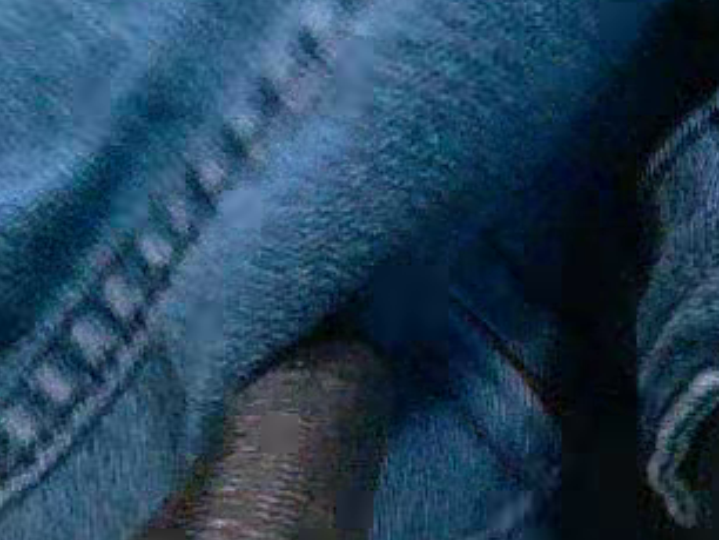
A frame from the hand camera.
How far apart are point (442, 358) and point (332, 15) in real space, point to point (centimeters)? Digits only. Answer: 4.0
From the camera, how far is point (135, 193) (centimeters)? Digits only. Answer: 11.2
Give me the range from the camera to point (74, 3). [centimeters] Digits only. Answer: 11.1
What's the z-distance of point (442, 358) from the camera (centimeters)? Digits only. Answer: 10.9
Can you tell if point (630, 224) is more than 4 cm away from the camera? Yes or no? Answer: yes
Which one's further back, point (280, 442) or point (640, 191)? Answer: point (640, 191)
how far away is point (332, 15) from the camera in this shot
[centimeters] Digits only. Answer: 9.8
